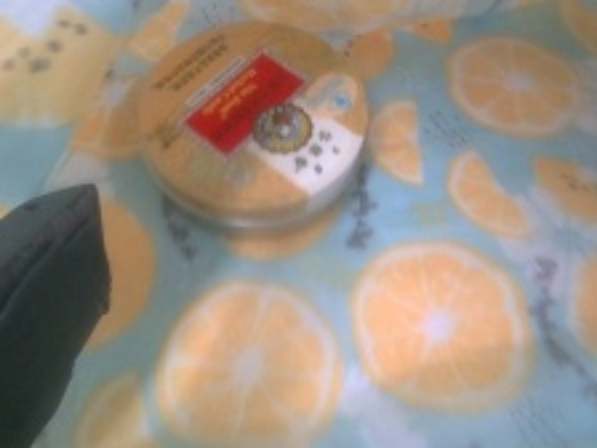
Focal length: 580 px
Query: How much is the width of the round gold-lidded tin? Use cm.
Result: 7 centimetres
